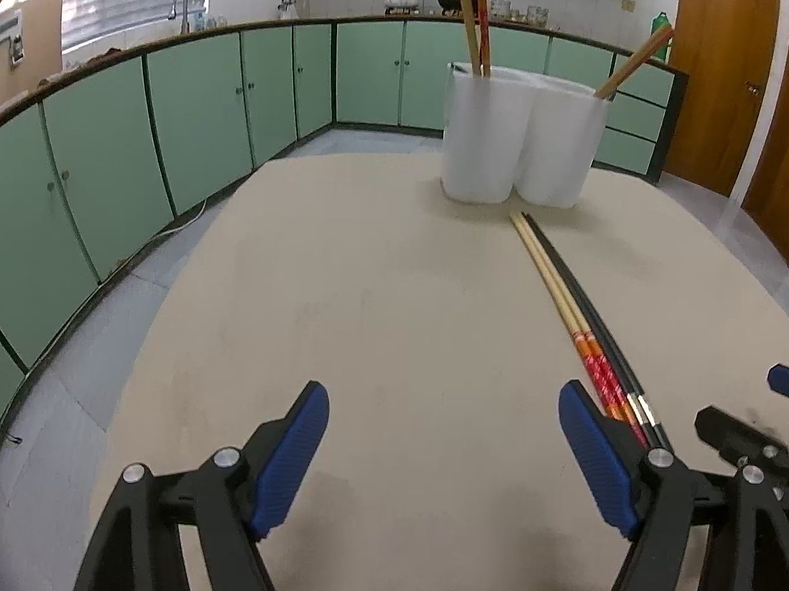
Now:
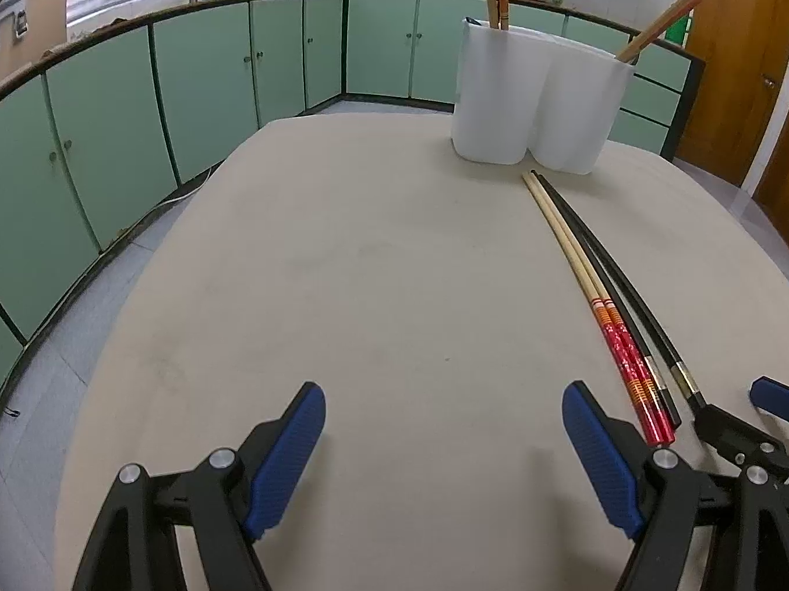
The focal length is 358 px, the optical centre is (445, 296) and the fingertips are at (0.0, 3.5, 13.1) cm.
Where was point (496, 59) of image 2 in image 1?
[480, 105]
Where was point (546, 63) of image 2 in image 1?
[528, 106]
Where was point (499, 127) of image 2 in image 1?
[485, 168]
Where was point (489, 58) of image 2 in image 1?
[473, 104]
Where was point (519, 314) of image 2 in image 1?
[508, 351]
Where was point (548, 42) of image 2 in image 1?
[529, 86]
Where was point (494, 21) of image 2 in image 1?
[477, 69]
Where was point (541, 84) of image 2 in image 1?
[524, 126]
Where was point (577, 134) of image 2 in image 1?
[560, 170]
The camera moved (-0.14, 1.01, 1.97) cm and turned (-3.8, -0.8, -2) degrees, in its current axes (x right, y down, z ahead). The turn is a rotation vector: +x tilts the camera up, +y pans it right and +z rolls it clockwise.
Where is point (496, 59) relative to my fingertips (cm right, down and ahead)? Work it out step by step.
In image 1: (480, 105)
Lens distortion: too large to triangulate
Estimated depth ≈ 22.3 cm
Right of the camera ≈ 3.8 cm
Down from the camera ≈ -17.7 cm
Offset = (right, down, depth) - fingertips = (3.8, -17.7, 22.3) - (0.0, 3.5, 13.1) = (3.8, -21.2, 9.2) cm
Would the fingertips close on that exact spot? no
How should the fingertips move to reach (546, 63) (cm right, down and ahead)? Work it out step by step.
In image 1: (528, 106)
Lens distortion: too large to triangulate
Estimated depth ≈ 22.8 cm
Right of the camera ≈ 7.9 cm
Down from the camera ≈ -18.2 cm
Offset = (right, down, depth) - fingertips = (7.9, -18.2, 22.8) - (0.0, 3.5, 13.1) = (7.9, -21.7, 9.7) cm
Would the fingertips close on that exact spot? no
